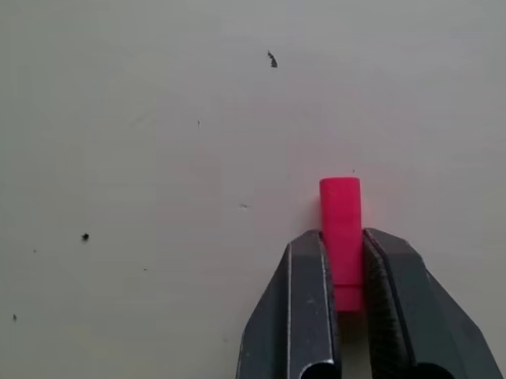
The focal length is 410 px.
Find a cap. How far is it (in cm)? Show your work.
Position in the image: (341, 228)
Edge pixels: (339, 177), (345, 311)
Size in pixels = sqrt((345 - 339)**2 + (311 - 177)**2) = 134 px
Real size ~ 3.2 cm
Depth = focal length * real size / size in pixels = 410 * 3.2 / 134 = 9.8 cm
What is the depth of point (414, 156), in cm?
11.8
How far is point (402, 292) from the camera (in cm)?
7.0
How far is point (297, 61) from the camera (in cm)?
13.0
